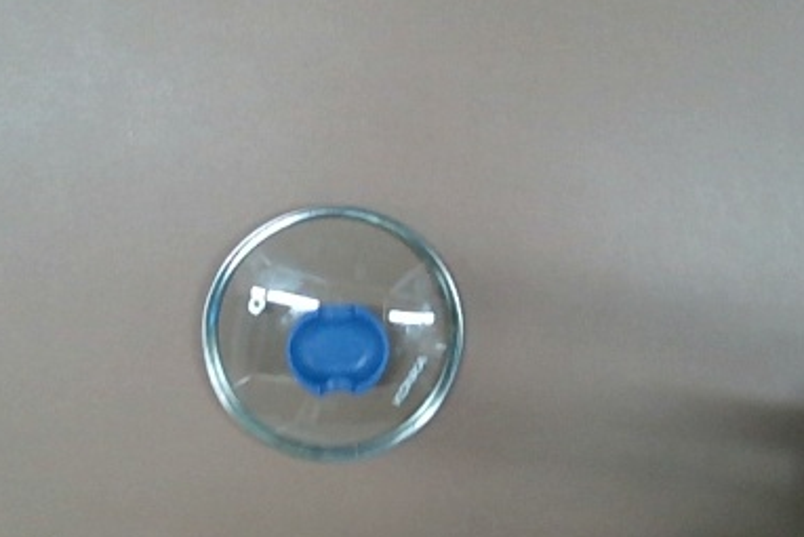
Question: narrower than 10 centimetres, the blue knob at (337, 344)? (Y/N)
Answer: Y

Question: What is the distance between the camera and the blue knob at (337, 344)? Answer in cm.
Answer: about 49.4 centimetres

